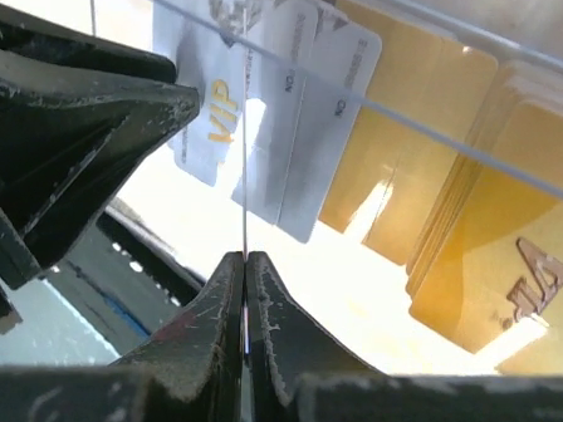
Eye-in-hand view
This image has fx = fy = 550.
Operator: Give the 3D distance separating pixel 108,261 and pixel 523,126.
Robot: approx. 29.9 cm
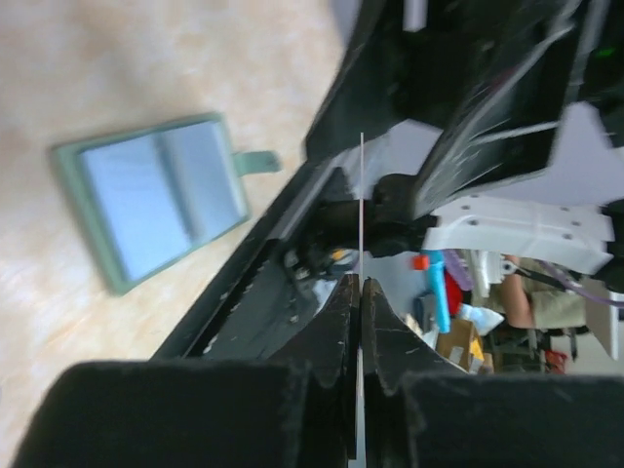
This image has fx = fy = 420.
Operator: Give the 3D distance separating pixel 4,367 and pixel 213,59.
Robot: approx. 29.0 cm
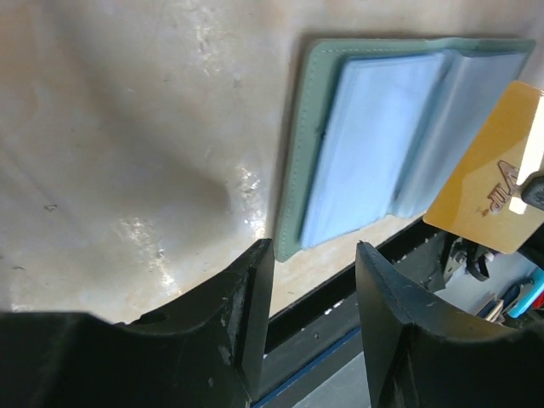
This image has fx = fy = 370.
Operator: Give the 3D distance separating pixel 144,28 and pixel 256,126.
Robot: approx. 4.8 cm
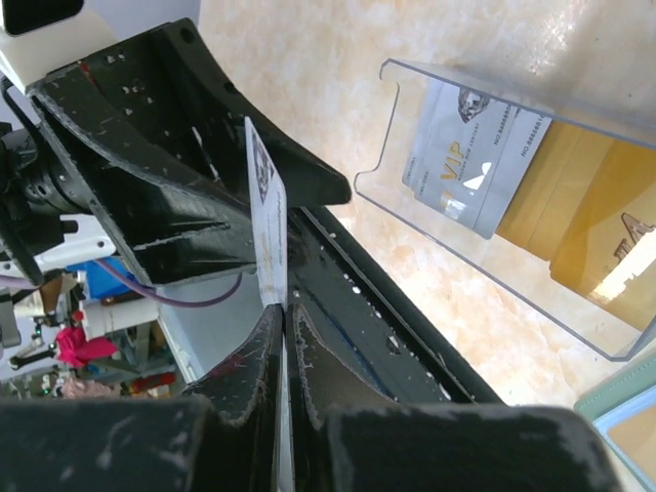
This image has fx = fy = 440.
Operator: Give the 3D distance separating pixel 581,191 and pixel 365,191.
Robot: approx. 19.0 cm
